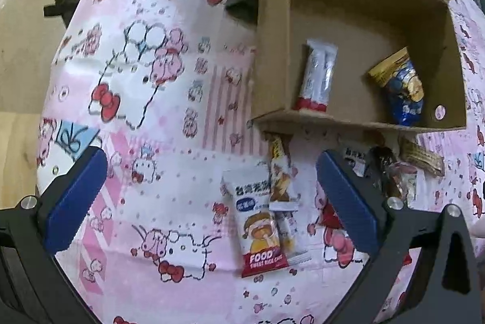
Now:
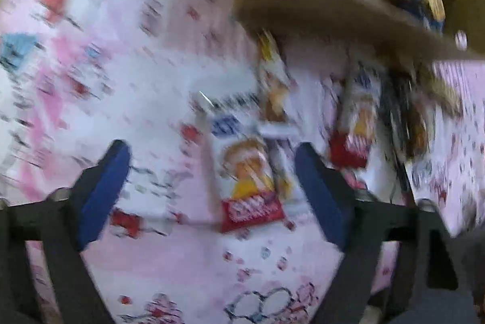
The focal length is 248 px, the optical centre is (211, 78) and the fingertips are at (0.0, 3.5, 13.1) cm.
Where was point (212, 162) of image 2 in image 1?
[236, 228]
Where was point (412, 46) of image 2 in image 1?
[390, 132]
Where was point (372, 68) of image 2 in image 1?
[358, 152]
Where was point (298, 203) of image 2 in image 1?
[299, 254]
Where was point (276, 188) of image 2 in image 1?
[282, 245]
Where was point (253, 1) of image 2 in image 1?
[266, 118]
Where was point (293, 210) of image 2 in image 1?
[295, 260]
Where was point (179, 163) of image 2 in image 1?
[212, 229]
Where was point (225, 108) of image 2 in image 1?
[246, 192]
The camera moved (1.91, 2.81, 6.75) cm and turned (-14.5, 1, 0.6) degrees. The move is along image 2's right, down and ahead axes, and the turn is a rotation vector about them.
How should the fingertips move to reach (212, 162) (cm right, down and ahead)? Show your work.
In image 1: (236, 228)
Lens distortion: too large to triangulate
Depth ≈ 16.0 cm
Right of the camera ≈ 0.1 cm
Down from the camera ≈ 5.6 cm
From the fingertips = (right, down, depth) - fingertips = (0.1, 5.6, 16.0) - (0.0, 3.5, 13.1) = (0.1, 2.1, 2.9) cm
Would the fingertips close on that exact spot? no
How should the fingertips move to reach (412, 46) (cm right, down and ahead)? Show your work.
In image 1: (390, 132)
Lens distortion: too large to triangulate
Depth ≈ 16.7 cm
Right of the camera ≈ 18.0 cm
Down from the camera ≈ -2.9 cm
From the fingertips = (right, down, depth) - fingertips = (18.0, -2.9, 16.7) - (0.0, 3.5, 13.1) = (18.0, -6.4, 3.6) cm
Would the fingertips close on that exact spot? no
